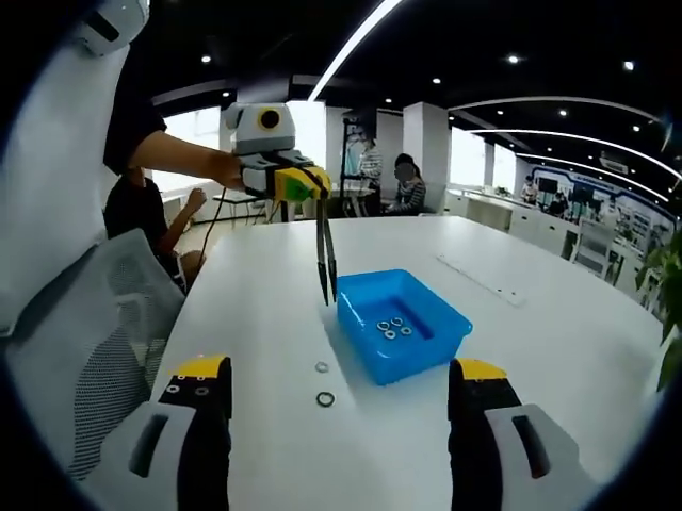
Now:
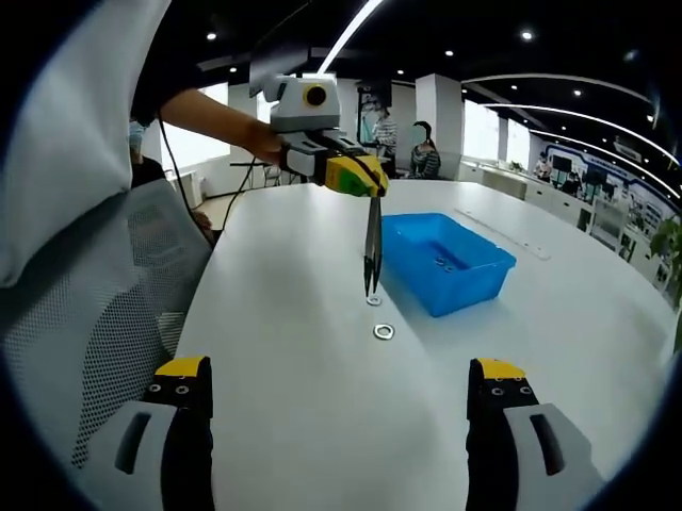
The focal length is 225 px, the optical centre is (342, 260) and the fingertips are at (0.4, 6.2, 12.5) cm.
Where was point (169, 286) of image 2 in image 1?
[146, 333]
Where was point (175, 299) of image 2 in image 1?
[151, 346]
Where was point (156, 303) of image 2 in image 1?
[135, 347]
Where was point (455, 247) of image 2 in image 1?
[415, 305]
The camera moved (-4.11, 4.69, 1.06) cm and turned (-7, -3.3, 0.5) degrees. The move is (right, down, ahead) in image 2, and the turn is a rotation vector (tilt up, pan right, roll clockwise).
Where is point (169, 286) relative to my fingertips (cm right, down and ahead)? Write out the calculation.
Same point in image 1: (146, 333)
Lens distortion: too large to triangulate
Depth ~ 23.6 cm
Right of the camera ~ -23.1 cm
Down from the camera ~ 3.6 cm
Offset = (right, down, depth) - fingertips = (-23.1, 3.6, 23.6) - (0.4, 6.2, 12.5) = (-23.5, -2.6, 11.1) cm
If I closed now, would that point be between the fingertips? no
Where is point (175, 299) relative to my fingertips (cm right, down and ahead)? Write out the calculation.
Same point in image 1: (151, 346)
Lens distortion: too large to triangulate
Depth ~ 23.4 cm
Right of the camera ~ -22.0 cm
Down from the camera ~ 5.2 cm
Offset = (right, down, depth) - fingertips = (-22.0, 5.2, 23.4) - (0.4, 6.2, 12.5) = (-22.4, -1.0, 10.9) cm
If I closed now, would that point be between the fingertips? no
